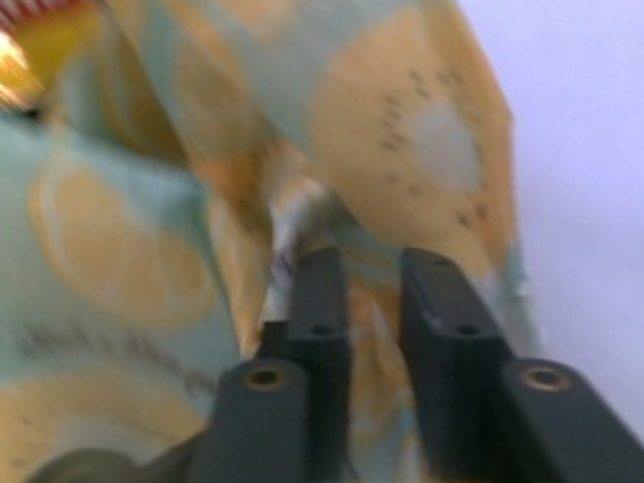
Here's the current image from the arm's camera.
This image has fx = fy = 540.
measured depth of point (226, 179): 14 centimeters
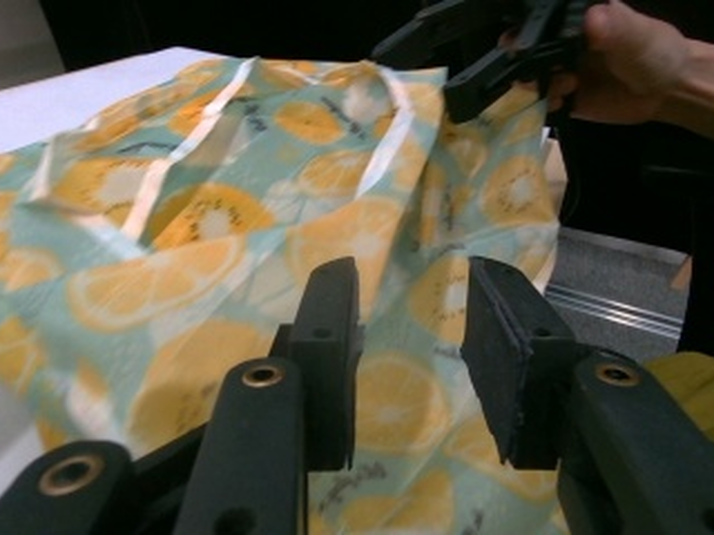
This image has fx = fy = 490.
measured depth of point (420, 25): 29 centimeters
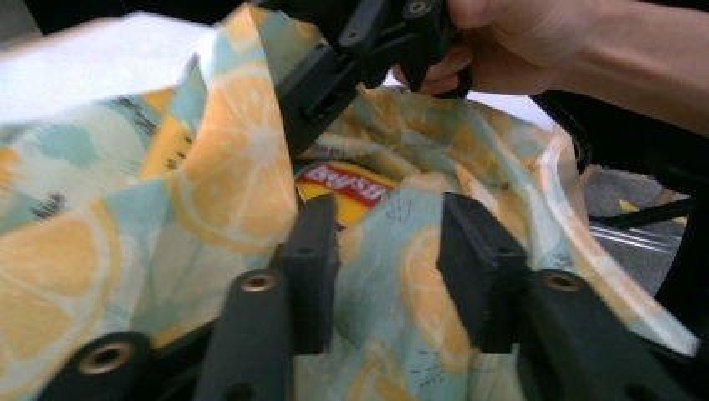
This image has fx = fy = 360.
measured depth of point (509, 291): 7 centimeters
